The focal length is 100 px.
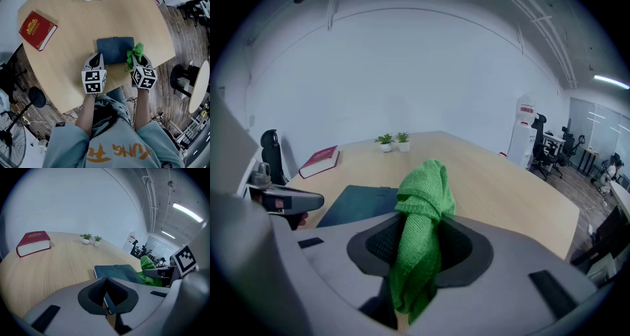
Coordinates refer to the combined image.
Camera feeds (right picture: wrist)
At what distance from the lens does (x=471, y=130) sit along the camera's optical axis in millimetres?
1043

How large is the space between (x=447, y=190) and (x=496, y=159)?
1.139 ft

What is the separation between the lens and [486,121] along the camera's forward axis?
103.3 cm

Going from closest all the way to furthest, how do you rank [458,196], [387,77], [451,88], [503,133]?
[458,196] < [387,77] < [451,88] < [503,133]

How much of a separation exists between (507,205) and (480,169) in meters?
0.147

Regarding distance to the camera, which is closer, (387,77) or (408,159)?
(408,159)

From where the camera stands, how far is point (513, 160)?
49.49 inches

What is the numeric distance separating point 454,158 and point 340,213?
378 millimetres

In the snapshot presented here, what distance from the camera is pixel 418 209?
3.18 inches

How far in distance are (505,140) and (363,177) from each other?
5.833 ft

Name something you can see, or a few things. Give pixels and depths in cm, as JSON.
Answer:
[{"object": "cloth", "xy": [423, 223], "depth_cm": 7.6}]

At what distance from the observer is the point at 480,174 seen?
0.861ft

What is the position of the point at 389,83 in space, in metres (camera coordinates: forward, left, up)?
(0.702, 0.280, 0.714)

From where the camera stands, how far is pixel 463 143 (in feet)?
1.716

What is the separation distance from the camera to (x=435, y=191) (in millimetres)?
95

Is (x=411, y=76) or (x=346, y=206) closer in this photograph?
(x=346, y=206)

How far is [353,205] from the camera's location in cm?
16.5

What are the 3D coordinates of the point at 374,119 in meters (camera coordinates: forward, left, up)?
(0.805, 0.420, 0.413)
